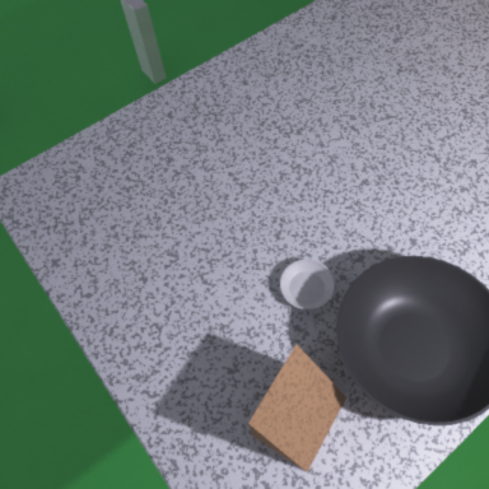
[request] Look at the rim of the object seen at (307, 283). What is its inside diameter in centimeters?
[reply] 6
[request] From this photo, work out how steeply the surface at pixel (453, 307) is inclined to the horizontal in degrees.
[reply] 40
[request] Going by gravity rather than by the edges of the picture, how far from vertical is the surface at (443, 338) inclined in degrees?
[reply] 88
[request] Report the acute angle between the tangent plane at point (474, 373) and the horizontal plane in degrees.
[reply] 41
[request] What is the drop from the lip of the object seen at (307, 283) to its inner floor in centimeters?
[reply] 1
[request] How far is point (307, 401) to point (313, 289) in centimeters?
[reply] 13
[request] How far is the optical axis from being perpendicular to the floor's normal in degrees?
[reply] 61
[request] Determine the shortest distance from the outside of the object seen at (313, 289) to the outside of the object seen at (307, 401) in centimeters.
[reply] 6
